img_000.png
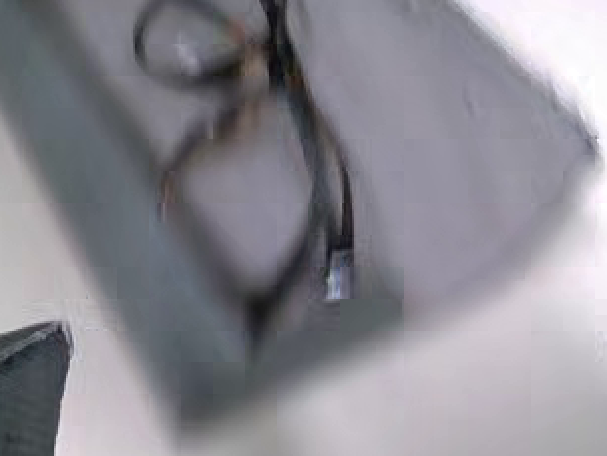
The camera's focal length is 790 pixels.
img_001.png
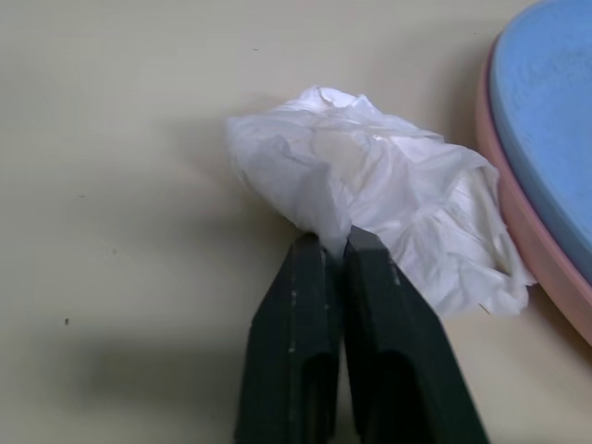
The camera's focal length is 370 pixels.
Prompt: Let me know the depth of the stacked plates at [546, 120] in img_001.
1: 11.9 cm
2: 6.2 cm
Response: 1

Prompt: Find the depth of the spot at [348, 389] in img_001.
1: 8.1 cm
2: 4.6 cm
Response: 1

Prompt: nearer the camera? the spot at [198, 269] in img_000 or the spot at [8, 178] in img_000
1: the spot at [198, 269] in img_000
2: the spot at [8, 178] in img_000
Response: 1

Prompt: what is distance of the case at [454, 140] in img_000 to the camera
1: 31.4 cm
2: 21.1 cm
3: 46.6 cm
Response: 2

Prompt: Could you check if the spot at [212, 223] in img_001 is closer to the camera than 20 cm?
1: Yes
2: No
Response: 1

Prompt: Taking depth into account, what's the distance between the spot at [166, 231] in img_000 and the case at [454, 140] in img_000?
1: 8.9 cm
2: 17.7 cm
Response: 1

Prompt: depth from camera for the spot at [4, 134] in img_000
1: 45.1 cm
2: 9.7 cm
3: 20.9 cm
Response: 3

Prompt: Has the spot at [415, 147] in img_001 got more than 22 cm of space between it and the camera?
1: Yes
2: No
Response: 2

